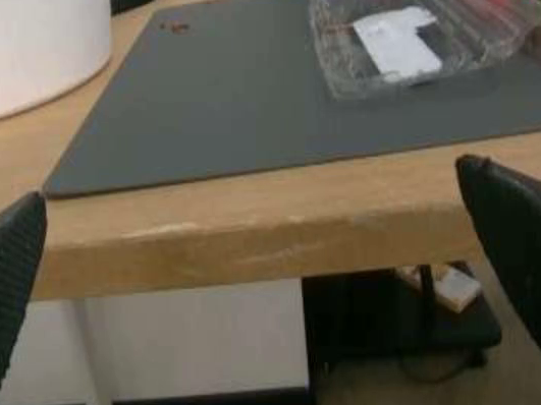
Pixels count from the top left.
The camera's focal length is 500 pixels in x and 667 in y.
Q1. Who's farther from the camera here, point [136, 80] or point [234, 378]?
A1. point [234, 378]

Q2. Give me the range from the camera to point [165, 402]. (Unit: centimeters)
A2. 114

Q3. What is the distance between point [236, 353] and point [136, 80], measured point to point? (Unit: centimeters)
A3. 79

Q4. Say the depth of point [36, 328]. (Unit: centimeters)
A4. 105

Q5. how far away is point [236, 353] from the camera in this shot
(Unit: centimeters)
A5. 111

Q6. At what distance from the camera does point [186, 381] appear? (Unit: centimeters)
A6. 113

